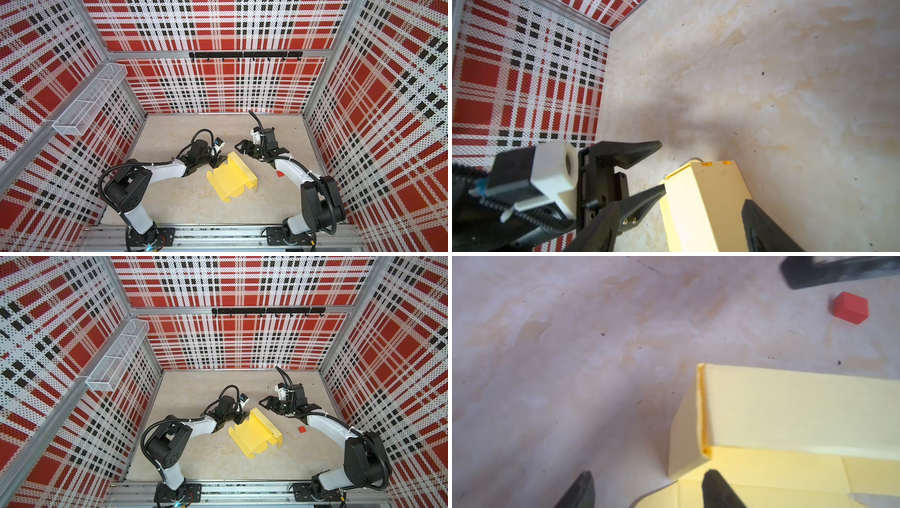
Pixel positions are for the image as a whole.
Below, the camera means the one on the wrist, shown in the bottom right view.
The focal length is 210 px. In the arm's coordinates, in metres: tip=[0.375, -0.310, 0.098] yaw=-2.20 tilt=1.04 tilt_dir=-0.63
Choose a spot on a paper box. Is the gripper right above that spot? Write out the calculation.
Paper box: at (800, 410)
Where the gripper would land: (644, 496)
Offset right in the picture ≈ 0.067 m
Offset up in the picture ≈ 0.025 m
Picture right, in the arm's axes = (cos(yaw), sin(yaw)) = (cos(-2.20), sin(-2.20)) = (-0.589, -0.808)
Picture up, in the arm's axes = (-sin(yaw), cos(yaw)) = (0.808, -0.589)
Move = offset right · picture right + offset up · picture up = 0.067 · (-0.589, -0.808) + 0.025 · (0.808, -0.589) = (-0.019, -0.069) m
Target = tip + move = (0.375, -0.310) + (-0.019, -0.069) = (0.356, -0.379) m
Length of the move = √((-0.019)² + (-0.069)²) = 0.072 m
Lined up (within 0.02 m)? 0.072 ≥ 0.02, so no
